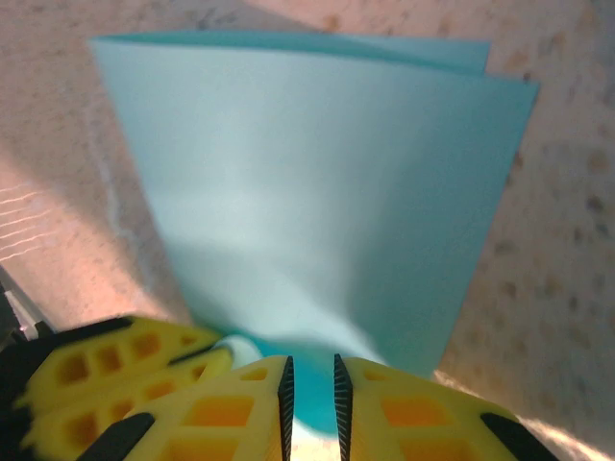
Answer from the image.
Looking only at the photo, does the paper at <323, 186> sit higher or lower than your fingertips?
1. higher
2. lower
1. higher
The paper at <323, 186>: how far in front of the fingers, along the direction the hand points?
1.6 cm
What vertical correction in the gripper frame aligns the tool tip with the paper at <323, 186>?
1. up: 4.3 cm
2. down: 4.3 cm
1. up: 4.3 cm
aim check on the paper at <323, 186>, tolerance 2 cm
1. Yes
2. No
2. No
